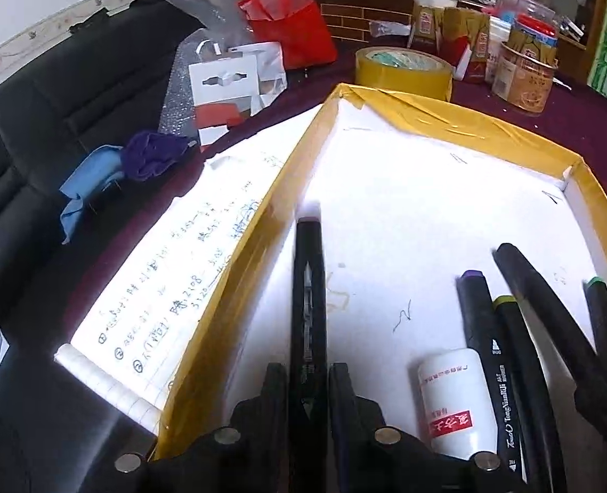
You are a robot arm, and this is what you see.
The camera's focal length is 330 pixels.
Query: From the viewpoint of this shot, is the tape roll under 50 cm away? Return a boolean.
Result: True
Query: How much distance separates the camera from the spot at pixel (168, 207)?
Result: 20.5 cm.
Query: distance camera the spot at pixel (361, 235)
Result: 18.1 cm.
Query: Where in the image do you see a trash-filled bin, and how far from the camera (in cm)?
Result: I can't see the trash-filled bin here.
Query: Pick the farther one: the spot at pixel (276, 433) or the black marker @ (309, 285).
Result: The black marker @ (309, 285).
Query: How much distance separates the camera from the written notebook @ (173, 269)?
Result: 17.1 cm.
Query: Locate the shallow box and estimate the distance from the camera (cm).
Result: (428, 115), 24.2 cm
